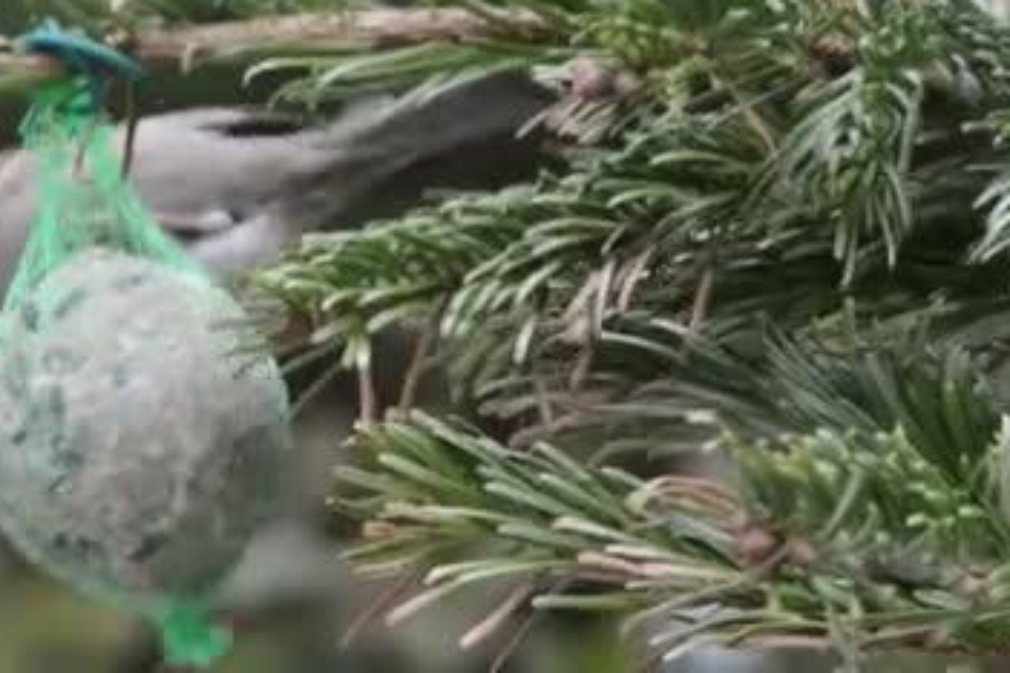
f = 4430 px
Question: Say which is nearer to the lens: the blue plastic tie at (x=82, y=53) or the small bird at (x=179, y=182). Answer in JSON.
Answer: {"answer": "blue plastic tie"}

Question: What's the blue plastic tie at (x=82, y=53)'s width, in millimeters? A rough figure will do. Answer in JSON.
Answer: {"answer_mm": 6}

Question: Roughly how far is the small bird at (x=179, y=182) from the blue plastic tie at (x=82, y=53) in the actual scene, in millimeters? A rough figure will do. Answer in JSON.
Answer: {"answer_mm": 153}

